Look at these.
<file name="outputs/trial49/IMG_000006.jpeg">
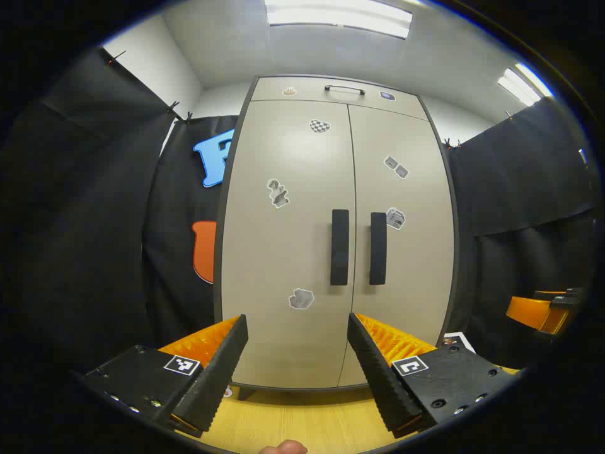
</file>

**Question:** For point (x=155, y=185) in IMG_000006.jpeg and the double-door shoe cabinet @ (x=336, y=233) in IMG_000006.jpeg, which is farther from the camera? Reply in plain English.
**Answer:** I'd go with point (x=155, y=185) in IMG_000006.jpeg.

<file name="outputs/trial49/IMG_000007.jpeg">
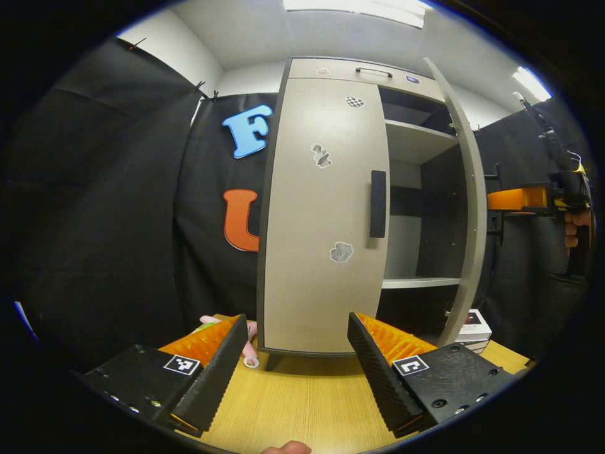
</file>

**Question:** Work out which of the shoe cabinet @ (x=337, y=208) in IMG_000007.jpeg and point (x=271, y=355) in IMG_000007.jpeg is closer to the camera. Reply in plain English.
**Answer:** I'd say the shoe cabinet @ (x=337, y=208) in IMG_000007.jpeg.

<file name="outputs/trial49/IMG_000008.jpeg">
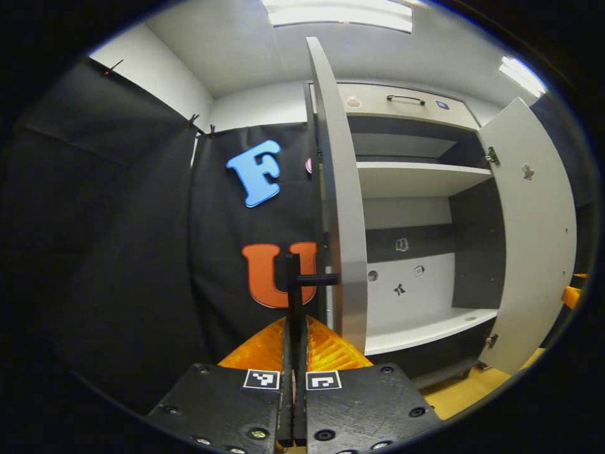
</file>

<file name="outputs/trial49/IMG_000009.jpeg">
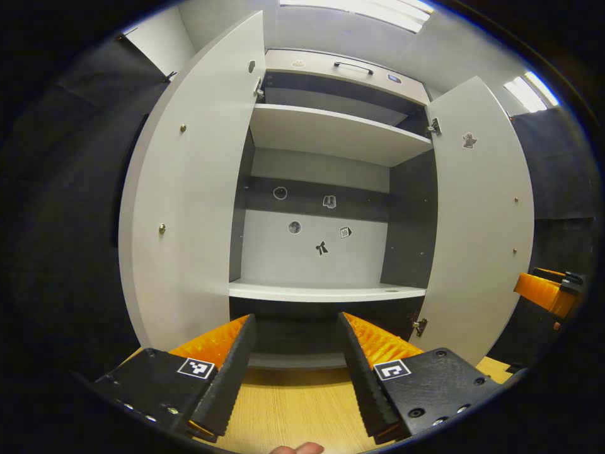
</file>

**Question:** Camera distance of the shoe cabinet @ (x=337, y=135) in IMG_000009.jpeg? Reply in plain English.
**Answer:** It's roughly 439 mm from the lens.

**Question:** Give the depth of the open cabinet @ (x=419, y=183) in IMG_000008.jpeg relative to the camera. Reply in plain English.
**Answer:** The open cabinet @ (x=419, y=183) in IMG_000008.jpeg sits about 422 mm away.

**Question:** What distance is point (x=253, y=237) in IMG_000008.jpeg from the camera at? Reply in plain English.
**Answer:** It's about 726 mm away.

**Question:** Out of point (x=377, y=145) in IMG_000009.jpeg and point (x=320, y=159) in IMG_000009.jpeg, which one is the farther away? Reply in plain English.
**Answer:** I think point (x=320, y=159) in IMG_000009.jpeg.

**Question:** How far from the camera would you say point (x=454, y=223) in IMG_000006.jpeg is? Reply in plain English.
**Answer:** Close to 326 mm.

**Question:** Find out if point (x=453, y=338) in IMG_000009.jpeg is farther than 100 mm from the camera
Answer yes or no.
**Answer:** yes

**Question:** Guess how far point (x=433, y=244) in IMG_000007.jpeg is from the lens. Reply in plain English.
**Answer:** It's roughly 532 mm from the lens.

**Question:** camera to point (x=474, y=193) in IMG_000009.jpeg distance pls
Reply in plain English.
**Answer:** Close to 269 mm.

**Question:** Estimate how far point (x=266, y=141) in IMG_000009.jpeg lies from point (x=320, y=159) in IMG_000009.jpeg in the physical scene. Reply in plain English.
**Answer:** Somewhere around 184 mm.

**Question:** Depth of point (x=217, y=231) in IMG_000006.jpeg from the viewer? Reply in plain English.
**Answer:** The camera is 331 mm from point (x=217, y=231) in IMG_000006.jpeg.

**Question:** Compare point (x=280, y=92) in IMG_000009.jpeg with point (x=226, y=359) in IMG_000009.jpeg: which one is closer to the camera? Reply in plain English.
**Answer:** That would be point (x=226, y=359) in IMG_000009.jpeg.

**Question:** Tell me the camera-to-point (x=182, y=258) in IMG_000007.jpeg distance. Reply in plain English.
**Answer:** Close to 740 mm.

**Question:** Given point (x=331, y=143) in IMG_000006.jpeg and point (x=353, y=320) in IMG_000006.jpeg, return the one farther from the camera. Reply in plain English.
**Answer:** Point (x=331, y=143) in IMG_000006.jpeg is the farther one.

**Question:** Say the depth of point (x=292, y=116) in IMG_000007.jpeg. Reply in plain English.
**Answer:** 374 mm.

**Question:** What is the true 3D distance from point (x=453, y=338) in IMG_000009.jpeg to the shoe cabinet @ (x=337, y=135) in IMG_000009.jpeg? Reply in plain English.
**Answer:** Roughly 577 mm.

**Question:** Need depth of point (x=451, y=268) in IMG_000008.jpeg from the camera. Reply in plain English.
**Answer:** Close to 547 mm.

